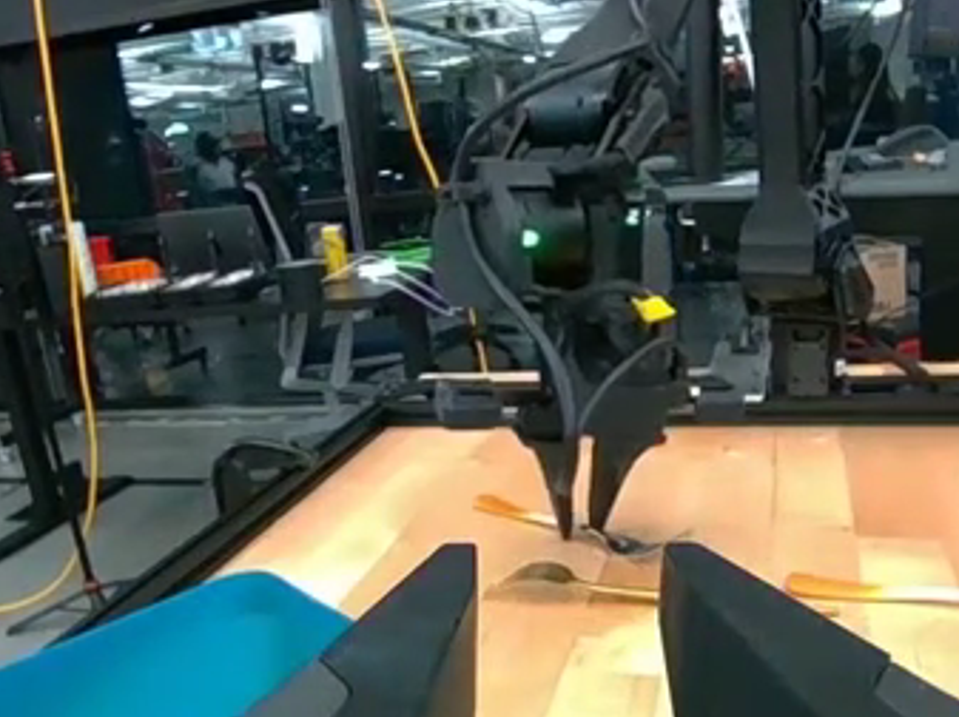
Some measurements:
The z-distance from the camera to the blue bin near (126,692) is 420 mm.
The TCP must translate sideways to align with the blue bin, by 174 mm to the left.
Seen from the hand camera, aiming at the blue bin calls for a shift down.
